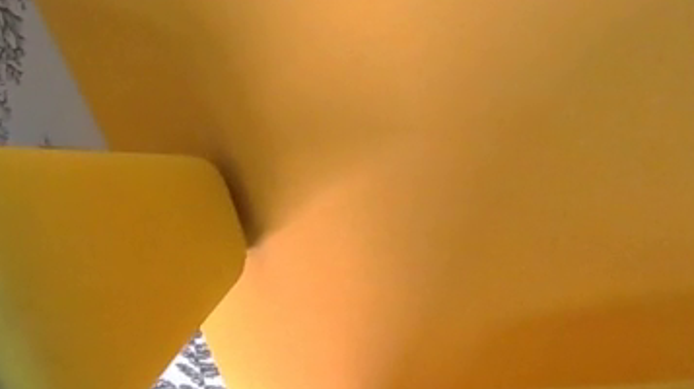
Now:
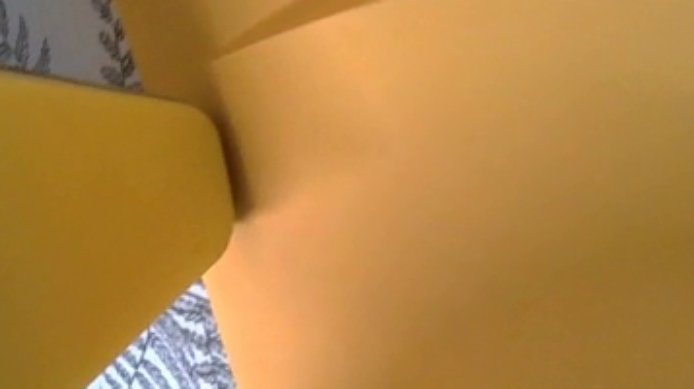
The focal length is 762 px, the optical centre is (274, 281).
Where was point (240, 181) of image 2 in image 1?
moved
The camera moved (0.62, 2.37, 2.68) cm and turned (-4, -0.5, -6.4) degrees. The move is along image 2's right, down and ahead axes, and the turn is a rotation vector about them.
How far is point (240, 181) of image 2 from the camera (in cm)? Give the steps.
Match in image 1: it moved, so can't triangulate
Depth ~ 8.1 cm
